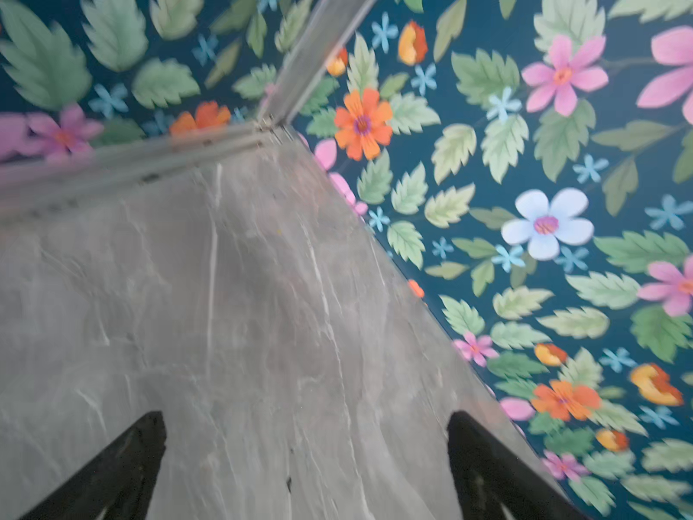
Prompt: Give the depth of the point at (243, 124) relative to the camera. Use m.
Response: Looks like 0.406 m.

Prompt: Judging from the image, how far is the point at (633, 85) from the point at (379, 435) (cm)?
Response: It's about 40.7 cm.

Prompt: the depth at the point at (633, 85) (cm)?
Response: It's about 32.7 cm away.

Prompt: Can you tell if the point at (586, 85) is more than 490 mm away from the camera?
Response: No

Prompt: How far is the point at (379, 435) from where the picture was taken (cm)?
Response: 29.4 cm or so.

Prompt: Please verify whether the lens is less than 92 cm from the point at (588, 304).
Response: Yes

